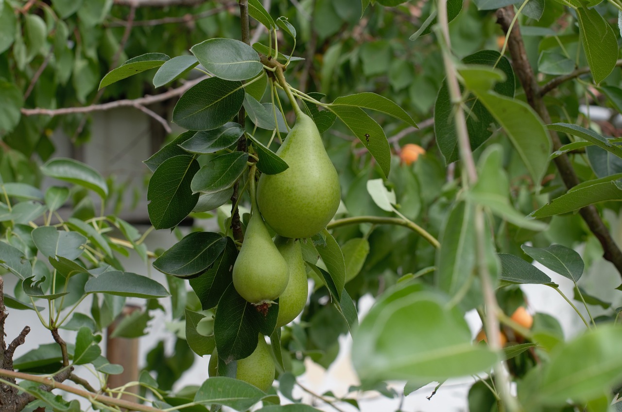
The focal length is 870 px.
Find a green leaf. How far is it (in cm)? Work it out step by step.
Location: (417, 340)
Edge pixels: (354, 334), (496, 354)
Apparent span = √((496 − 354)² + (354 − 334)²) = 143 px
Actual span ≈ 7.1 cm
Depth = focal length × actual span / apparent span = 870 × 7.1 / 143 = 43.2 cm
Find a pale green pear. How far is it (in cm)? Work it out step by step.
Location: (300, 184)
Edge pixels: (293, 236), (310, 118)
Apparent span = √((310 − 293)² + (236 − 118)²) = 119 px
Actual span ≈ 8.6 cm
Depth = focal length × actual span / apparent span = 870 × 8.6 / 119 = 62.9 cm
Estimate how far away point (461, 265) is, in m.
0.47
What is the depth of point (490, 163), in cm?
46.2
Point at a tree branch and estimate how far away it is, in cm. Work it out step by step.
Location: (114, 104)
Edge pixels: (25, 115), (208, 76)
Apparent span = √((208 − 25)² + (115 − 76)²) = 187 px
Actual span ≈ 24.8 cm
Depth = focal length × actual span / apparent span = 870 × 24.8 / 187 = 115.4 cm
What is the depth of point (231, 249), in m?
0.69
